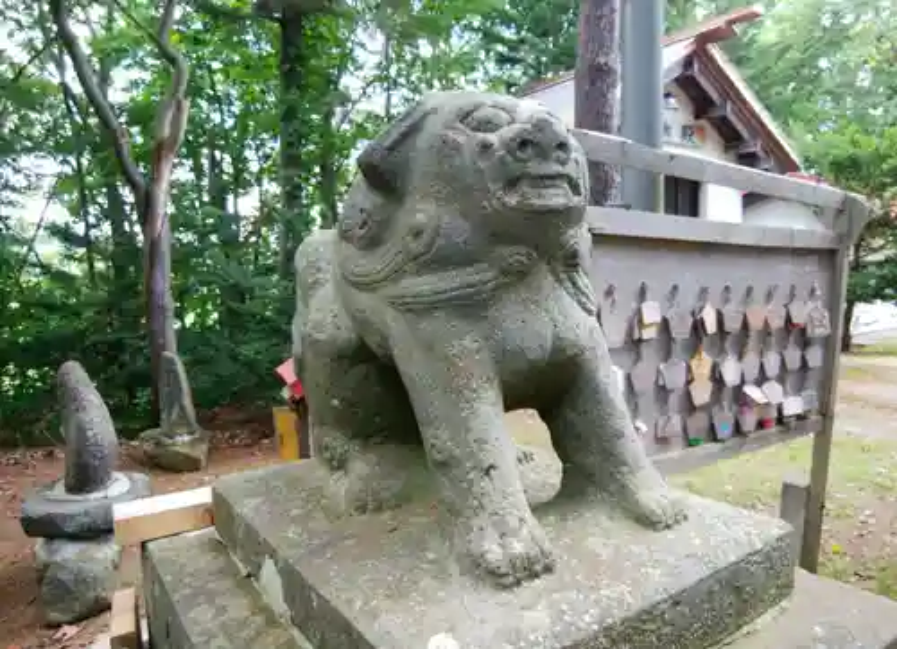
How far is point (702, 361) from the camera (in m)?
1.98
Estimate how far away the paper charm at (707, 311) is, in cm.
195.7
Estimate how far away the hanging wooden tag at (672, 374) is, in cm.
191.0
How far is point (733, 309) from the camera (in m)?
2.03
